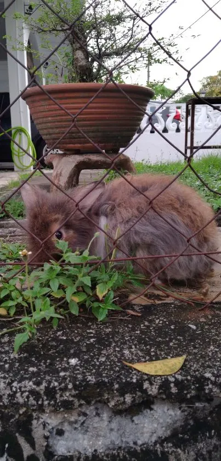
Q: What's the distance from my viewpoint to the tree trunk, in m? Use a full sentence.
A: The distance between the lens and the tree trunk is 1.77 m.
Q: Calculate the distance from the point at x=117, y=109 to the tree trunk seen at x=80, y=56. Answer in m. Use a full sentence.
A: Measured point to point, the point at x=117, y=109 and the tree trunk seen at x=80, y=56 are 0.32 m apart.
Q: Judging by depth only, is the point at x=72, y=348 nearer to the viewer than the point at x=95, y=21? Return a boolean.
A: true
